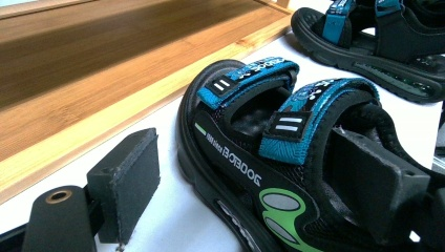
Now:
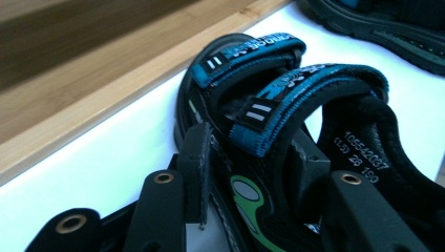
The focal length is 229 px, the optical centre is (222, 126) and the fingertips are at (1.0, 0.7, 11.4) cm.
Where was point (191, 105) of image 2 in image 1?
[198, 128]
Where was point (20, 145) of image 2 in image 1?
[20, 163]
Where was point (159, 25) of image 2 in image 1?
[160, 52]
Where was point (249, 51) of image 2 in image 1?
[252, 74]
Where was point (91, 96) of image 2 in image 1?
[95, 115]
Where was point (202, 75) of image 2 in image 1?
[211, 97]
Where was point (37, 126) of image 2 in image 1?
[38, 144]
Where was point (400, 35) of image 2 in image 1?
[377, 67]
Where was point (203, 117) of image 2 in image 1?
[216, 137]
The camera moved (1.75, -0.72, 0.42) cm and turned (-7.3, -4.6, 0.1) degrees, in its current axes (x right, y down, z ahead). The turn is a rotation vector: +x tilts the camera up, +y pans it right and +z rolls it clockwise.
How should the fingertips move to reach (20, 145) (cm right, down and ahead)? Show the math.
In image 1: (20, 163)
Lens distortion: small
Without the rotation = (20, 163) rotated by (7.3, 4.6, -0.1) degrees = (53, 132)
Parallax in x = 53 − 20 = 33 px
Pixels from centre = 53 − 222 = -169 px
Depth = (focal length × move right − pixels from centre × move ahead) ÷ parallax = (229 × 1.75 − (-169) × 0.42) ÷ 33 = (400.75 − (-70.98)) ÷ 33 = 471.73 ÷ 33 = 14.3 cm
Right of the camera ≈ -12.8 cm
Down from the camera ≈ 1.2 cm
From the fingertips = (right, down, depth) − fingertips = (-12.8, 1.2, 14.3) − (1.0, 0.7, 11.4) = (-13.8, 0.5, 2.9) cm
If I closed now, would that point be between the fingertips? no
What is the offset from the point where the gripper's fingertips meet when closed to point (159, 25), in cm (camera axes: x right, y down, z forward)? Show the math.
In image 1: (160, 52)
Lens distortion: small
Without the rotation = (160, 52) rotated by (7.3, 4.6, -0.1) degrees = (177, 20)
Parallax in x = 177 − 159 = 18 px
Pixels from centre = 177 − 222 = -45 px
Depth = (focal length × move right − pixels from centre × move ahead) ÷ parallax = (229 × 1.75 − (-45) × 0.42) ÷ 18 = (400.75 − (-18.9)) ÷ 18 = 419.65 ÷ 18 = 23.3 cm
Right of the camera = (x − centre x) × depth ÷ focal length = (159 − 222) × 23.3 ÷ 229 = -6.4 cm
Down from the camera = (y − centre y) × depth ÷ focal length = (25 − 126) × 23.3 ÷ 229 = -10.3 cm
From the fingertips = (right, down, depth) − fingertips = (-6.4, -10.3, 23.3) − (1.0, 0.7, 11.4) = (-7.4, -11.0, 11.9) cm
If I closed now, would that point be between the fingertips? no
